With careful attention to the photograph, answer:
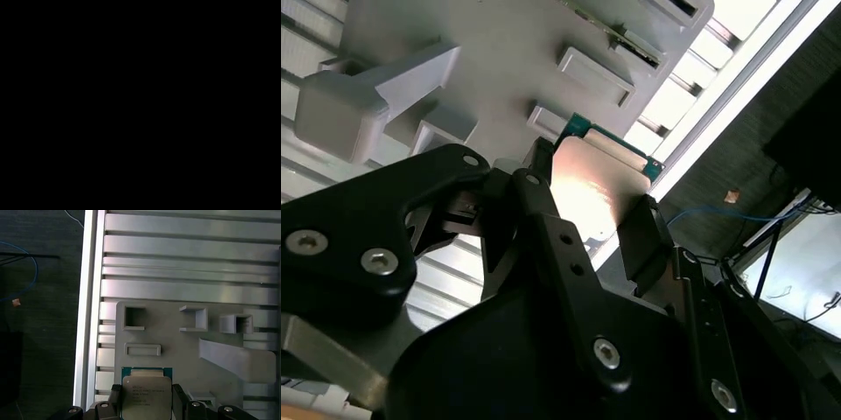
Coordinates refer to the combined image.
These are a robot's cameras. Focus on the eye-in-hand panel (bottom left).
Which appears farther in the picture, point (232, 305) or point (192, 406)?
point (232, 305)

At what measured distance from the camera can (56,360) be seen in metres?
1.122

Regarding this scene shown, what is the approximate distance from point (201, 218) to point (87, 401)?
37.9cm

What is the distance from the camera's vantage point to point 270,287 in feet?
0.999

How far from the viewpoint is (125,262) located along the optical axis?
303 millimetres

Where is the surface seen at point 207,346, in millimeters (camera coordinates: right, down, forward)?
(101, 45, 261)

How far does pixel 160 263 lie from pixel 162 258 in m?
0.011

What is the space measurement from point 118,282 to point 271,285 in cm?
27.1

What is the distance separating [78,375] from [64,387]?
38.34 inches

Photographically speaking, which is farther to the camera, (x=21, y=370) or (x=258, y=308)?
(x=21, y=370)

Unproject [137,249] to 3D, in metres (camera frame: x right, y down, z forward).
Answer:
(-0.006, -0.118, 0.304)

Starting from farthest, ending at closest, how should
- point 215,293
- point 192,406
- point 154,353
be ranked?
point 215,293 → point 154,353 → point 192,406

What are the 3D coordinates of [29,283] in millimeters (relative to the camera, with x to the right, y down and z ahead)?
(-745, -224, 1147)

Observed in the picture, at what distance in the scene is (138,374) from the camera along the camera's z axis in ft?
0.486

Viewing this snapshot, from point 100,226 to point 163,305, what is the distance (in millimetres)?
178

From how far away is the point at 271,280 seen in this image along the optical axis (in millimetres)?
304

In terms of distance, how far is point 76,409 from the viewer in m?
0.099

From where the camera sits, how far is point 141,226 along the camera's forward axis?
0.305 metres

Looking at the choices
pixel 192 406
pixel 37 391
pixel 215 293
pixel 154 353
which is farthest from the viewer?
pixel 37 391

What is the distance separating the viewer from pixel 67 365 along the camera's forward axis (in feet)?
3.671

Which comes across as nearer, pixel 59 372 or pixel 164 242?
pixel 164 242

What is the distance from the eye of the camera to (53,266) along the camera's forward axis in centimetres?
115.2

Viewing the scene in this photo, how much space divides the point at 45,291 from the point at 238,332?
1.192 meters
